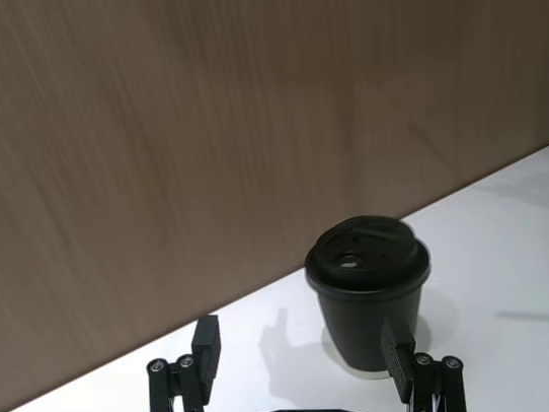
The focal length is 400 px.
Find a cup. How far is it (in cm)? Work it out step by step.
Position in the image: (367, 266)
Edges: (322, 312), (430, 268)
Apparent span = √((430 - 322)² + (312 - 268)²) = 117 px
Actual span ≈ 8.3 cm
Depth = focal length × actual span / apparent span = 400 × 8.3 / 117 = 28.4 cm
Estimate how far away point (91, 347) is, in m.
0.374
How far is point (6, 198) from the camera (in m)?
0.298
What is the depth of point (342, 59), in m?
0.414
